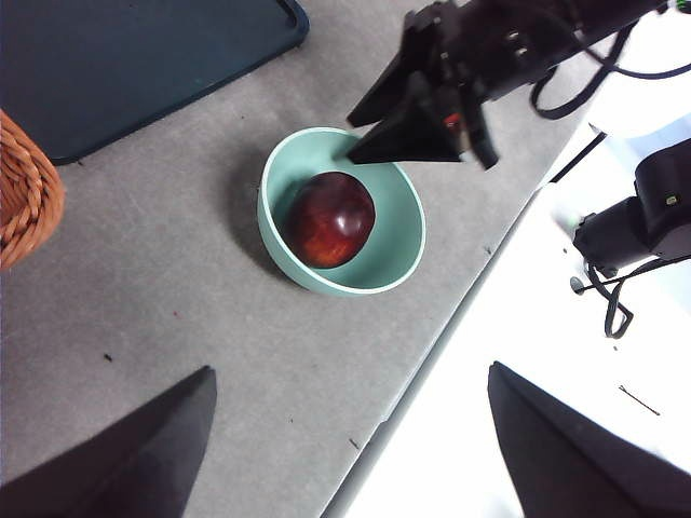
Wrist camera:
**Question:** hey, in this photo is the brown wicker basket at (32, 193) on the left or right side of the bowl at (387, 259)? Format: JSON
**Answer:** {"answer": "left"}

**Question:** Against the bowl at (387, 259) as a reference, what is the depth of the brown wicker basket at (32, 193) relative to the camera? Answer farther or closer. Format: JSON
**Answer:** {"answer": "closer"}

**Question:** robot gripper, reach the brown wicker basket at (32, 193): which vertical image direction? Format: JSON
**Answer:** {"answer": "up"}

